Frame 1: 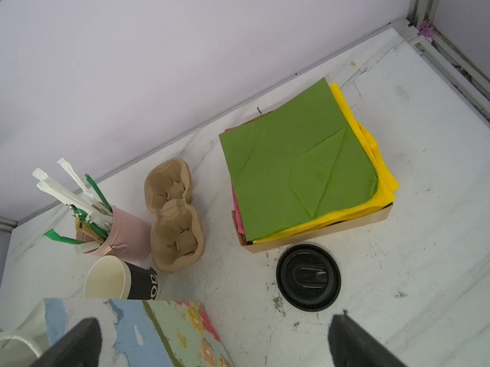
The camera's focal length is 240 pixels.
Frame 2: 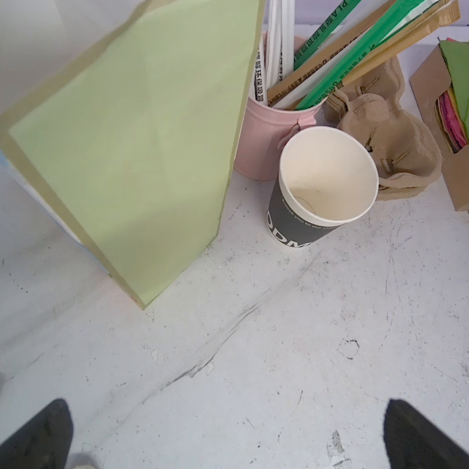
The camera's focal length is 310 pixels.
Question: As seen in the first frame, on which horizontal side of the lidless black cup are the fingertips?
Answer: Right.

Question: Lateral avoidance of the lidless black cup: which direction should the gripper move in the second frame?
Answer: Left.

